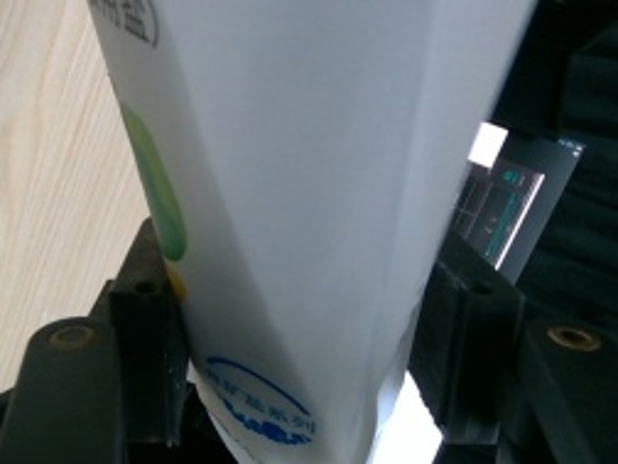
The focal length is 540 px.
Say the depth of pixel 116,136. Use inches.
12.0 in
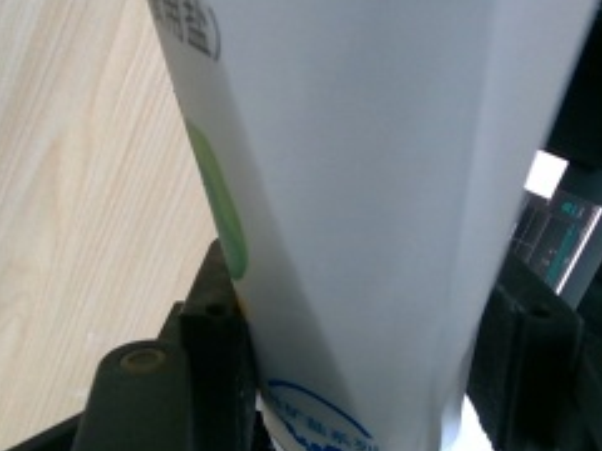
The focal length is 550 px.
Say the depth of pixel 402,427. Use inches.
3.1 in
